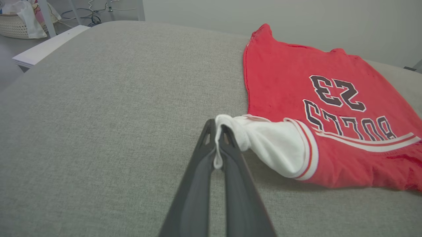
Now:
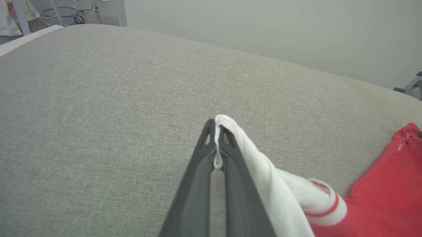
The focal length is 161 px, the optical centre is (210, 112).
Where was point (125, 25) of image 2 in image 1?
[143, 20]
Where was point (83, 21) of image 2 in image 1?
[99, 21]
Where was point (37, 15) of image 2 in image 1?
[59, 18]
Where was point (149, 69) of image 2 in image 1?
[179, 53]
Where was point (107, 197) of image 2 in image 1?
[166, 137]
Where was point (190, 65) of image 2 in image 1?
[211, 48]
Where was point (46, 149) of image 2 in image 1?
[116, 109]
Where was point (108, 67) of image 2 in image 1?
[146, 53]
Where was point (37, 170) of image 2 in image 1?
[114, 121]
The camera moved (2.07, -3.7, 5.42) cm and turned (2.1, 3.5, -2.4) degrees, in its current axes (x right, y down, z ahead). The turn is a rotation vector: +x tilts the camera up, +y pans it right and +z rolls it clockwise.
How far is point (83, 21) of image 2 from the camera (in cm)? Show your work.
In image 1: (99, 21)
Lens distortion: too large to triangulate
Depth ≈ 107.2 cm
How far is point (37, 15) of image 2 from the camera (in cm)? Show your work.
In image 1: (59, 18)
Lens distortion: too large to triangulate
Depth ≈ 88.2 cm
